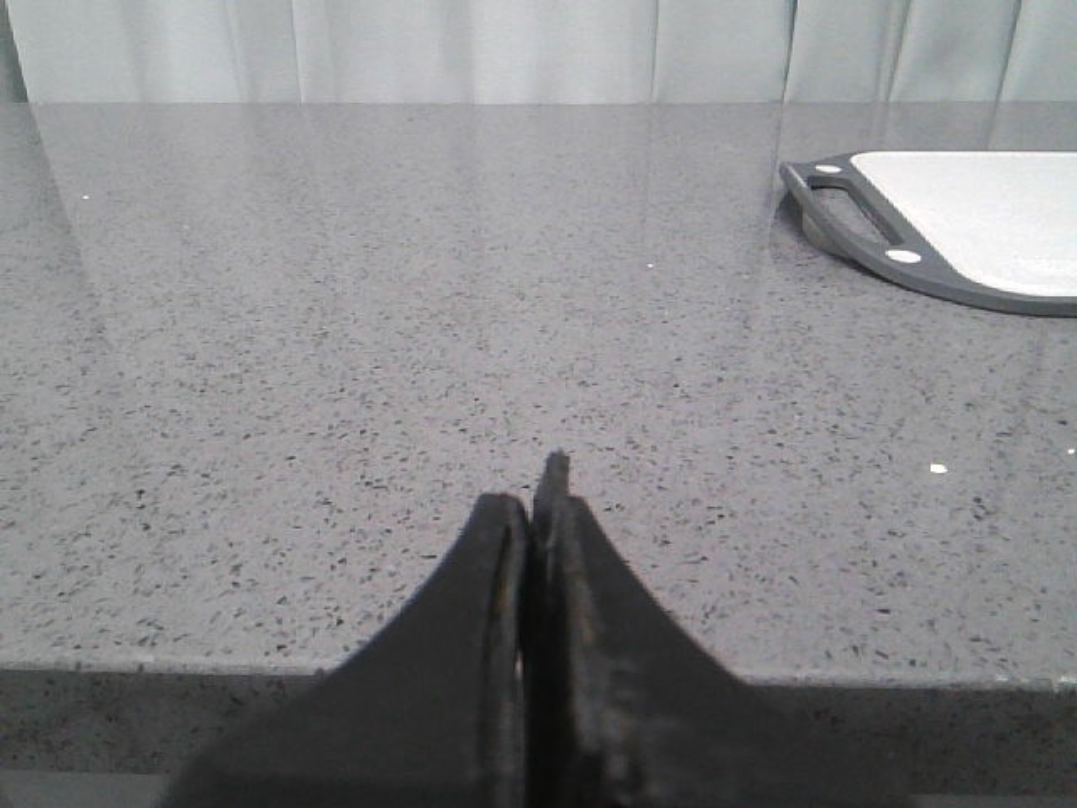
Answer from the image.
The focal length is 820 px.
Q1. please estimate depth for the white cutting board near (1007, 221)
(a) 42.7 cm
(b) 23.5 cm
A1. a

